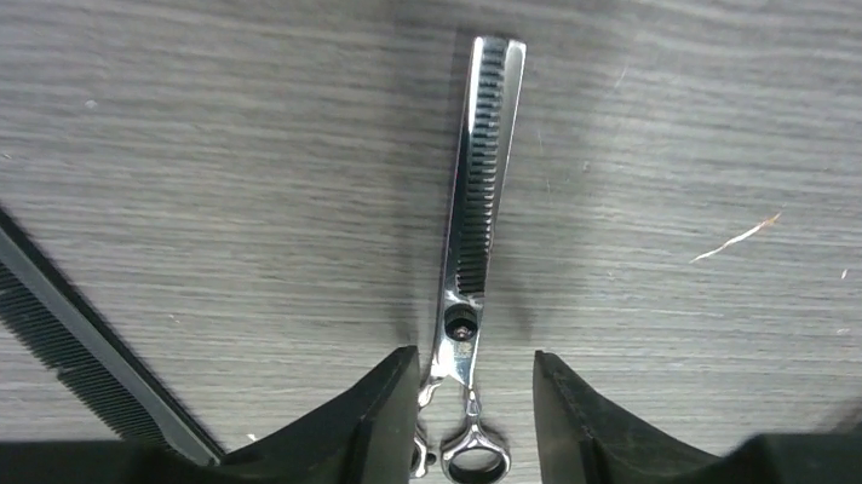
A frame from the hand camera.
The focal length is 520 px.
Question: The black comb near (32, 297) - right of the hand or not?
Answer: no

